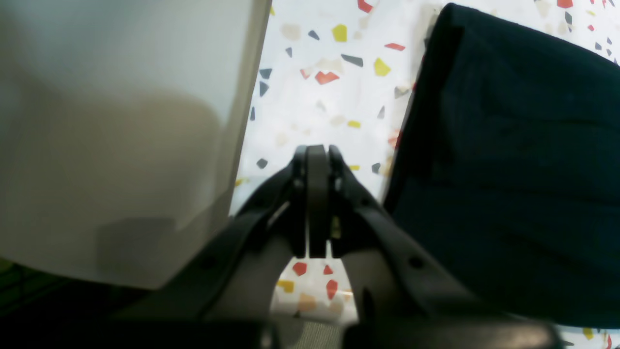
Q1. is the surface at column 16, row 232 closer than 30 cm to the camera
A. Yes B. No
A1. A. Yes

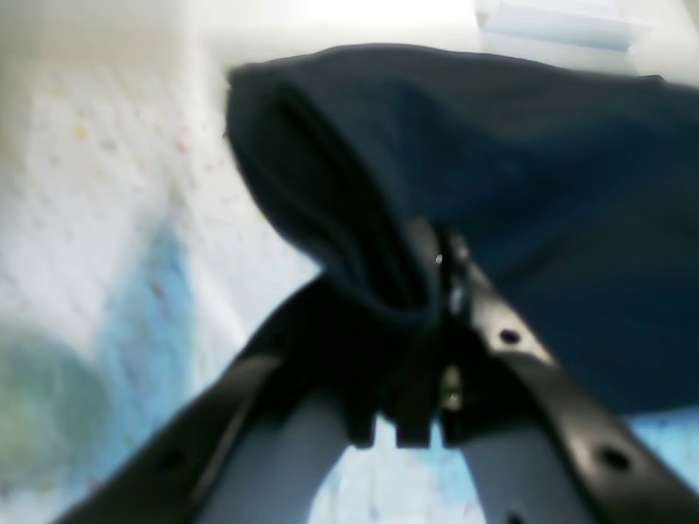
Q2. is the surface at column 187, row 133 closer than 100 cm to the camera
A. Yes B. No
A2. A. Yes

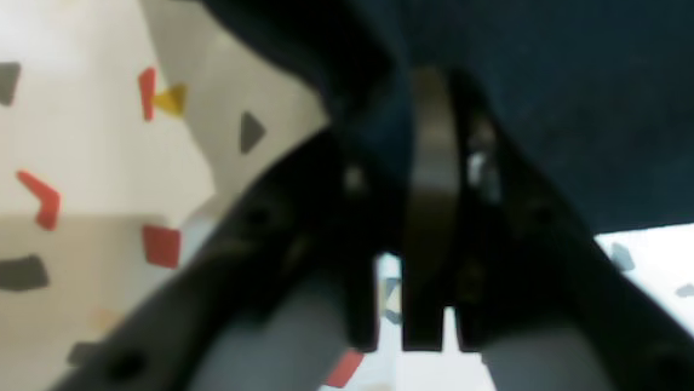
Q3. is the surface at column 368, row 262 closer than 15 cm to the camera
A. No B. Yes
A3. B. Yes

